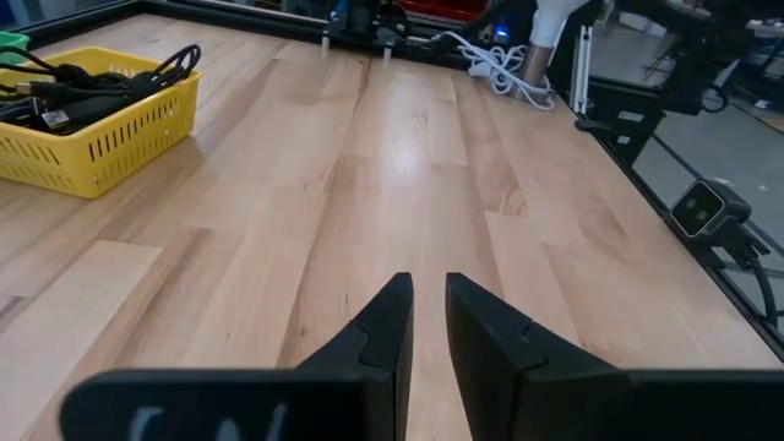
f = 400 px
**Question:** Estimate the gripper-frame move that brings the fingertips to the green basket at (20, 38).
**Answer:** 331 mm left, 90 mm up, 273 mm forward

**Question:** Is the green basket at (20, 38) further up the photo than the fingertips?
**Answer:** yes

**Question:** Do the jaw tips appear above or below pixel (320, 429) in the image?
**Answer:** above

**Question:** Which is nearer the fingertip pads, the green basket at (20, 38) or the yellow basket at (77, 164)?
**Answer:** yellow basket

